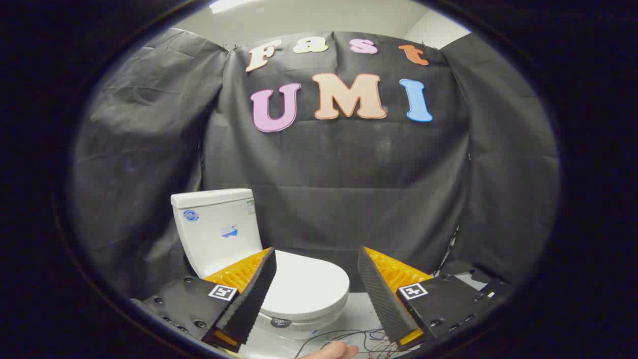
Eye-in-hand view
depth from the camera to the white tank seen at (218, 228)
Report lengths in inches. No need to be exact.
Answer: About 19in
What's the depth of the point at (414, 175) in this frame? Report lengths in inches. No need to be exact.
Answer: About 29in
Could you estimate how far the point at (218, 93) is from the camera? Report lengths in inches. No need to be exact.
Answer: About 33in
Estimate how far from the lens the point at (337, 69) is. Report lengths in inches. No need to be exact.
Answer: About 27in
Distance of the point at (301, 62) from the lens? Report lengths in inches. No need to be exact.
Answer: About 29in
